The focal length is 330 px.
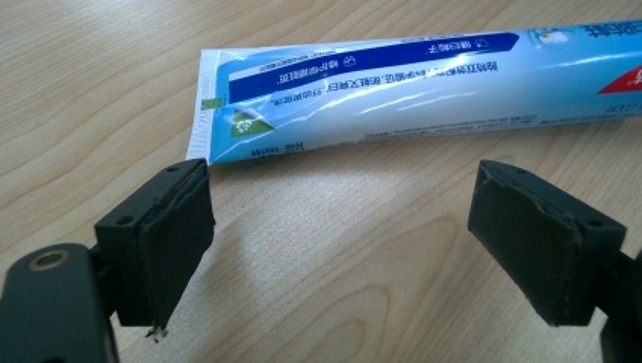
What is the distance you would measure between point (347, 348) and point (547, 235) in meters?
0.07

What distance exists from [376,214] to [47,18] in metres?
0.18

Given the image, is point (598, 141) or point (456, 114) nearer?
point (456, 114)

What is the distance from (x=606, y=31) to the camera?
117 mm

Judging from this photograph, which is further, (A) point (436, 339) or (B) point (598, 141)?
(B) point (598, 141)

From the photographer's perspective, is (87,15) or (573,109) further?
(87,15)

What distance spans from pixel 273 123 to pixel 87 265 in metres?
0.07

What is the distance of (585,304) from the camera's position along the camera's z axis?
0.223 ft

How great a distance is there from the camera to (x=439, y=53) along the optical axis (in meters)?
0.12

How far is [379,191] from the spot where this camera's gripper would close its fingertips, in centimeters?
2.0

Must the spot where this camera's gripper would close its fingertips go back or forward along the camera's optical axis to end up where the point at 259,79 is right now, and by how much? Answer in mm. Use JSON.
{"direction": "forward", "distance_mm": 20}

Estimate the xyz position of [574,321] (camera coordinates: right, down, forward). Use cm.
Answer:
(5.4, 3.0, 7.0)

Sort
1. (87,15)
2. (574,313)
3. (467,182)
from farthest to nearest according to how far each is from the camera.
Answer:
(87,15), (467,182), (574,313)

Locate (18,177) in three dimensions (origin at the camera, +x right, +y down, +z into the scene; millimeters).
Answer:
(-114, -2, 123)

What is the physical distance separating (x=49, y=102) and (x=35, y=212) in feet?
0.17

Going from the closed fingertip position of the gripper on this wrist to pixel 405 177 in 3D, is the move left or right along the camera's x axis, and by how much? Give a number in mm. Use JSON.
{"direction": "right", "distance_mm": 23}

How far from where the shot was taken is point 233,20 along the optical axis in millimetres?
164

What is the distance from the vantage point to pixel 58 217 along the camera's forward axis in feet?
0.38

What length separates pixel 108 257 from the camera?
0.07m

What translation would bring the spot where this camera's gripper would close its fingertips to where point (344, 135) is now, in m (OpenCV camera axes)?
(-0.001, -0.019, 0.008)

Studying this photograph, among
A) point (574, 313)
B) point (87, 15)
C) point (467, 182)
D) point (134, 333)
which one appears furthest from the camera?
point (87, 15)

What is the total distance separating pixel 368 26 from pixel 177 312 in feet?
0.50

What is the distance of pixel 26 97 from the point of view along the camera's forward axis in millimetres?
139

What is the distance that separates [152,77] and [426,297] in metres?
0.14

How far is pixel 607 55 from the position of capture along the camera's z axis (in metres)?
0.12

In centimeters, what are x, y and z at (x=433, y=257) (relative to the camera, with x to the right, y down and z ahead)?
(4.0, 2.7, 11.6)

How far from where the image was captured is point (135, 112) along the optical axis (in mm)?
138
